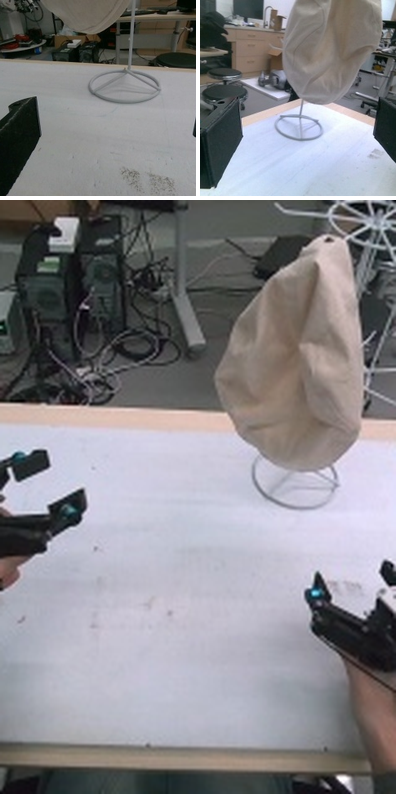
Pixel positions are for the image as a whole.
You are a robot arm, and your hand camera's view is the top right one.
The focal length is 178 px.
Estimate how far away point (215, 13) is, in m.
1.511
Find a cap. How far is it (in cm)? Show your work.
Location: (330, 45)
Edge pixels: (282, 52), (371, 52)
Size in pixels = 371 - 282 = 89 px
Physical size: about 16.8 cm
Distance from the camera = focal length * physical size / size in pixels = 178 * 16.8 / 89 = 33.6 cm
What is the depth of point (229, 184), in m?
0.303
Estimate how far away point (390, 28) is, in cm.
104.3
